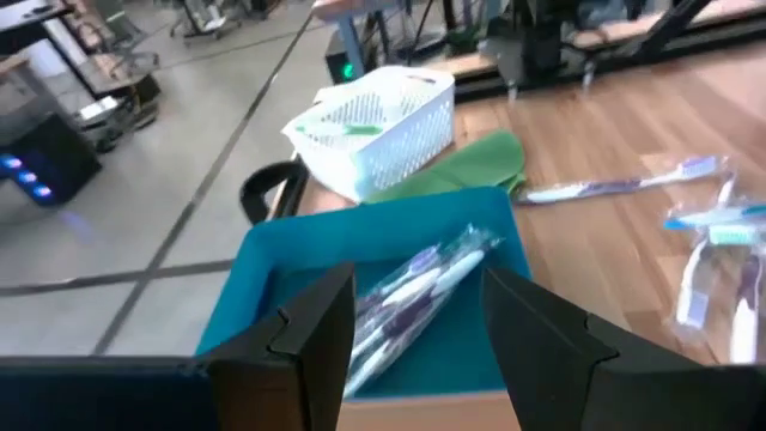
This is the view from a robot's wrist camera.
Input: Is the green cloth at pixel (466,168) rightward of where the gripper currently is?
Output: Yes
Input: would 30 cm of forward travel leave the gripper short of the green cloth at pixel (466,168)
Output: Yes
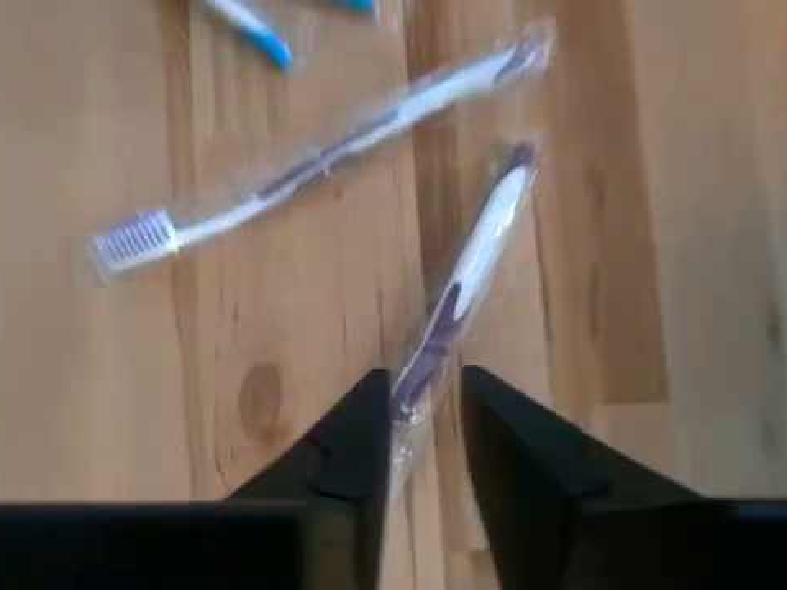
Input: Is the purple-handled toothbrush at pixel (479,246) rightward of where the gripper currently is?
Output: Yes
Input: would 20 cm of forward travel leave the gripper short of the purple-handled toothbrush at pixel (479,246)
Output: No
